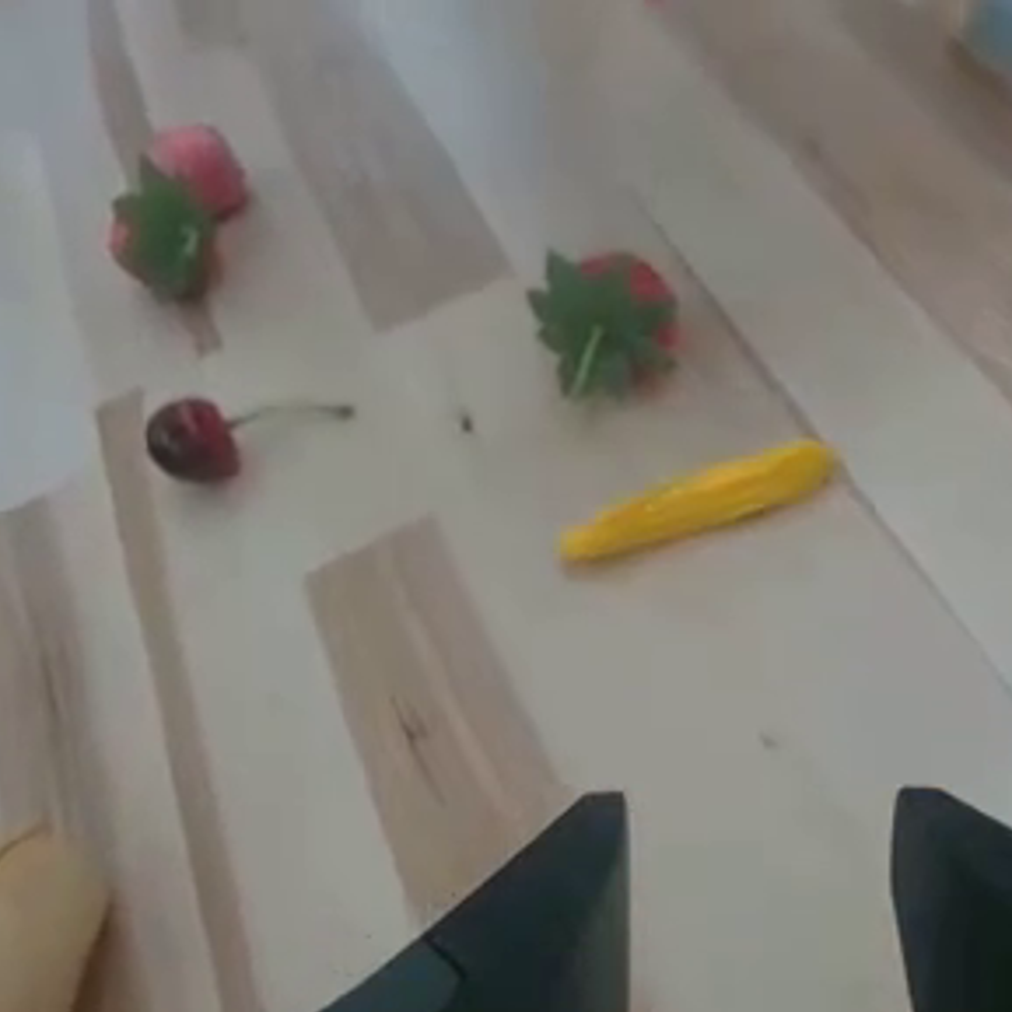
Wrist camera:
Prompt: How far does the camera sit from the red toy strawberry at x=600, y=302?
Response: ~28 centimeters

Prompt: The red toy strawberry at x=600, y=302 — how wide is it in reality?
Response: ~3 centimeters

